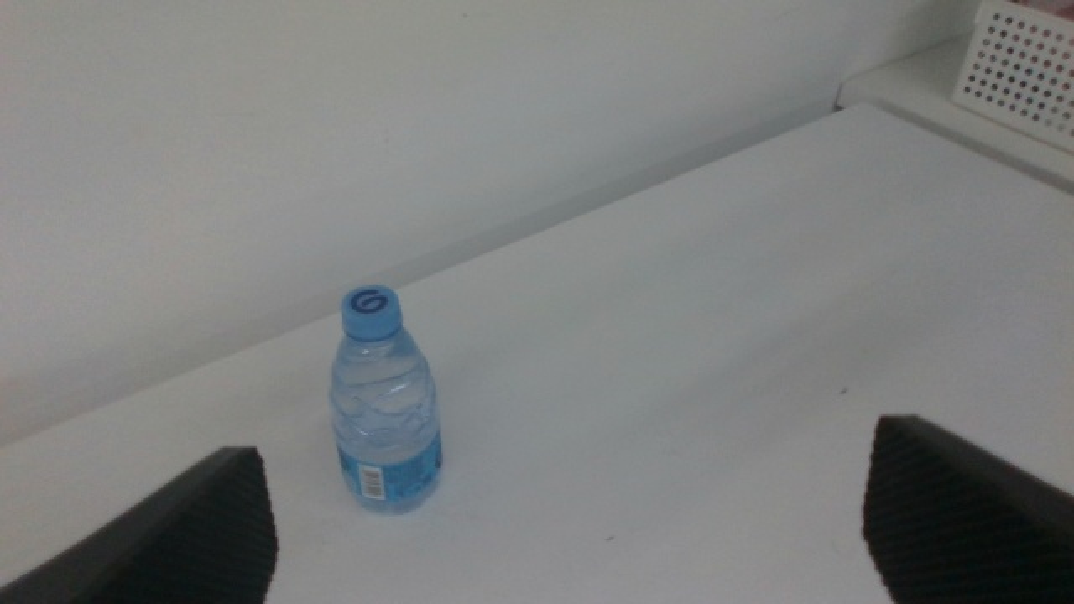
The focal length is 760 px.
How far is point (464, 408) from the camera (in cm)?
57.8
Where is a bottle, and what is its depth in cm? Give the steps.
Location: (386, 411)
Opposite edges: (332, 405), (435, 392)
Size in the image = √((435 − 332)² + (405 − 392)²) = 104 px
Actual size ≈ 6.1 cm
Distance from the camera = focal length × actual size ÷ size in the image = 760 × 6.1 ÷ 104 = 44.6 cm
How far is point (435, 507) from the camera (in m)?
0.516
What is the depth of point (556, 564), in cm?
48.7
